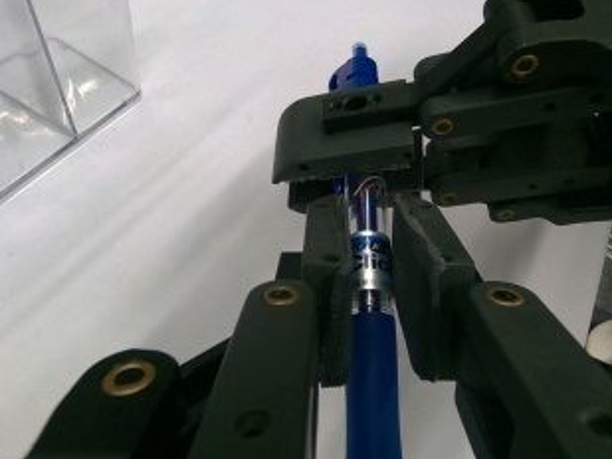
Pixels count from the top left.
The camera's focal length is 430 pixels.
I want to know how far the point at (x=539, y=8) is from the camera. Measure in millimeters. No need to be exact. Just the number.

89

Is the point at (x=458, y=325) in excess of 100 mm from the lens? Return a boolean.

False

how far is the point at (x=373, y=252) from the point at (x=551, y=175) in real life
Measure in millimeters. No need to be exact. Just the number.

65

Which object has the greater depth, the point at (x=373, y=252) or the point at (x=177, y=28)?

point at (x=177, y=28)

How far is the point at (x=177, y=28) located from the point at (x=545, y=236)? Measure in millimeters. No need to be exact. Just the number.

237

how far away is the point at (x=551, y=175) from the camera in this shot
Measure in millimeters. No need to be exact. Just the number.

121

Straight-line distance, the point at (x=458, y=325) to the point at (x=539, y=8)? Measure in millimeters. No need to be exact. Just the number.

70

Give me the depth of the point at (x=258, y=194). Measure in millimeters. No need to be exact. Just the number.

202

